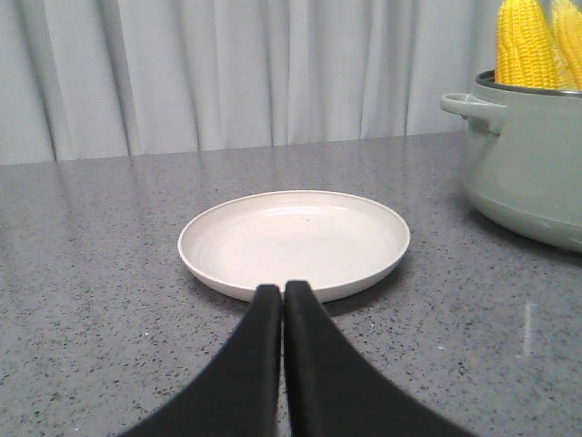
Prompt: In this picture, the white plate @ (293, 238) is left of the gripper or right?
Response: right

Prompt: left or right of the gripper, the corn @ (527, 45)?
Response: right

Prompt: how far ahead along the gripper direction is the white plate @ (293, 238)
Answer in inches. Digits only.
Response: 11

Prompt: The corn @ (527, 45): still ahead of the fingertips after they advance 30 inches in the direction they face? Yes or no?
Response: No.

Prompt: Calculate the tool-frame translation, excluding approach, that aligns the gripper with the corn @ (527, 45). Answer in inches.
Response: right by 9 and up by 2

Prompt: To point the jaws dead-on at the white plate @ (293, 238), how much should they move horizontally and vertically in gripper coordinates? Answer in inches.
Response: right by 1 and down by 5

